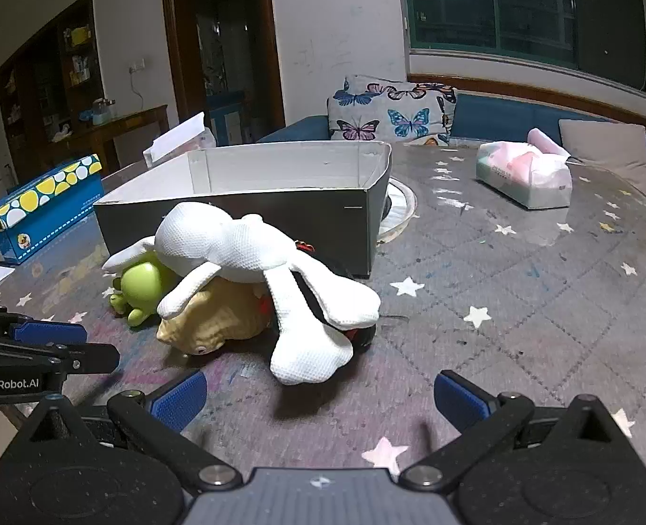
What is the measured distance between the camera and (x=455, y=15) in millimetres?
2018

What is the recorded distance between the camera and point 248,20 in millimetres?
3328

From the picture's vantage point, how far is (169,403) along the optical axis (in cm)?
8.8

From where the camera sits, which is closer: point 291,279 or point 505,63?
point 291,279

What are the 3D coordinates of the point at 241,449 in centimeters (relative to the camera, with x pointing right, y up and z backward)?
(-4.1, -9.4, -15.6)

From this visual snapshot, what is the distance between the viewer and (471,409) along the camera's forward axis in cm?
9.0

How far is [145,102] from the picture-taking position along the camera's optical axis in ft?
7.78

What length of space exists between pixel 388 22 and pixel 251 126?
7.850 feet

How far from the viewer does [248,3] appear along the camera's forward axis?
125.10 inches

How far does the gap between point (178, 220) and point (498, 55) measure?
8.752 ft

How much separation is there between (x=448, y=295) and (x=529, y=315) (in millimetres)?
64

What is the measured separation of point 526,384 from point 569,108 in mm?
2456

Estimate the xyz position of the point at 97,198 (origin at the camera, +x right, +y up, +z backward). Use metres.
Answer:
(-0.407, 0.123, -0.535)

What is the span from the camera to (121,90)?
2354mm

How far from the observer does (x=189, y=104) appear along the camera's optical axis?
2384 mm

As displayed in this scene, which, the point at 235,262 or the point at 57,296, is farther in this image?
the point at 57,296

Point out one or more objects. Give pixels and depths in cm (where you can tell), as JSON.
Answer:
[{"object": "tissue pack", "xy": [526, 172], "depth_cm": 36.5}, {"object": "tan peanut-shaped toy", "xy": [220, 320], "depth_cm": 20.4}, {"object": "white plush animal", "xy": [243, 252], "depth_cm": 18.4}, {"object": "grey open box", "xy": [234, 205]}, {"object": "green round toy", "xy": [142, 286], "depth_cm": 23.0}]

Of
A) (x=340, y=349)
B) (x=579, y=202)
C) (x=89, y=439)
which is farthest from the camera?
(x=579, y=202)
